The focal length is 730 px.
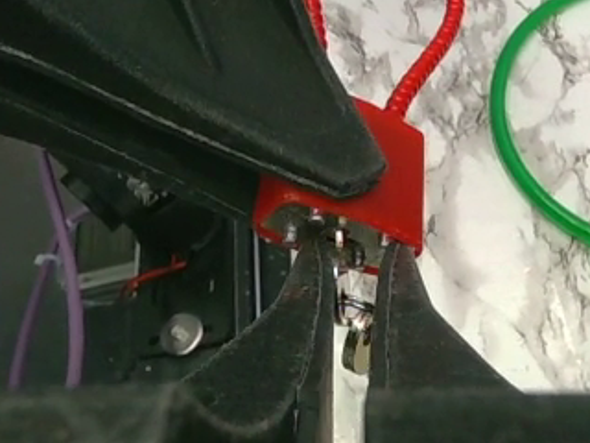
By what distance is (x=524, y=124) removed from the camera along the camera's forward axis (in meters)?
0.513

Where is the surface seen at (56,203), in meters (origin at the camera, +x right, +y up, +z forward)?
(-0.141, 0.011, 0.456)

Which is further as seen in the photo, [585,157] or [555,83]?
[555,83]

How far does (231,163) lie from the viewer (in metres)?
0.150

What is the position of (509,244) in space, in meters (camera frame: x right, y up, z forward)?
(0.143, -0.016, 0.470)

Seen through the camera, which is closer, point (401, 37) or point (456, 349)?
point (456, 349)

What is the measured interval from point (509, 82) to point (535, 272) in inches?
6.40

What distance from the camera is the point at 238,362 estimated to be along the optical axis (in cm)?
9.0

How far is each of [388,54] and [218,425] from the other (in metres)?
0.572

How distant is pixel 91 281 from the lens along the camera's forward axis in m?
0.561

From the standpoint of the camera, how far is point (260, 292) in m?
0.517

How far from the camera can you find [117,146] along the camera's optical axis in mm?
144

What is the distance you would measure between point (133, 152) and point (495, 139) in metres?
0.405

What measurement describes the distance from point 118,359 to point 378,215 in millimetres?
409

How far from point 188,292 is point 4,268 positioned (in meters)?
0.162

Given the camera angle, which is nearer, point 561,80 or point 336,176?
point 336,176

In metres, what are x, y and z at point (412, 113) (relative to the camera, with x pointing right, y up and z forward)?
(0.091, 0.083, 0.550)

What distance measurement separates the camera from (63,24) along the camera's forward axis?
0.385 ft

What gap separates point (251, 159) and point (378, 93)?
451 mm

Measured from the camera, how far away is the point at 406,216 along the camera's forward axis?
0.148 m

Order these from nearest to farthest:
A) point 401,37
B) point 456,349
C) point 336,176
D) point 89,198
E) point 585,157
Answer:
point 456,349, point 336,176, point 89,198, point 585,157, point 401,37

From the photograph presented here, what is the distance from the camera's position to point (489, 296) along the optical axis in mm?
457

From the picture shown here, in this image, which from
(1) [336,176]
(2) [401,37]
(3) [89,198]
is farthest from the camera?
(2) [401,37]
